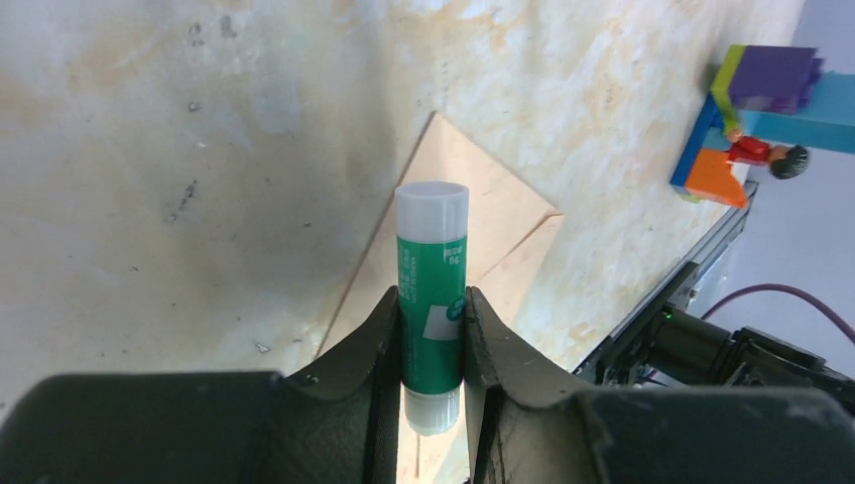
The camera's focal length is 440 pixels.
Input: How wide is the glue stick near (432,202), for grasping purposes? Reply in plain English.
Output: The span of the glue stick near (432,202) from edge to edge is 1.7 centimeters.
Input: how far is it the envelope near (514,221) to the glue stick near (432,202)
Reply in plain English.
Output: The real-world distance between the envelope near (514,221) and the glue stick near (432,202) is approximately 10.2 centimeters.
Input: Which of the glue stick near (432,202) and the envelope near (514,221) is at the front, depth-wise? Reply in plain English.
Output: Looking at the glue stick near (432,202) and the envelope near (514,221), the camera sits closer to the glue stick.
